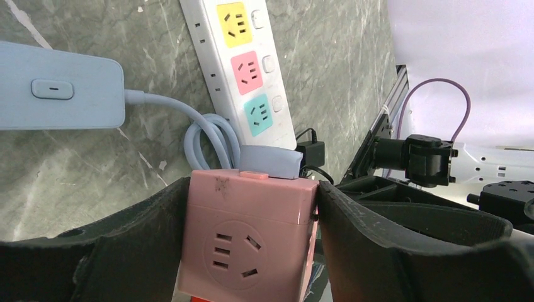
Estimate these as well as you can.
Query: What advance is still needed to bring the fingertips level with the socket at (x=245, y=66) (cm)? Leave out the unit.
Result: 13.6
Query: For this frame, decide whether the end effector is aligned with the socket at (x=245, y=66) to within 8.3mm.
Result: no
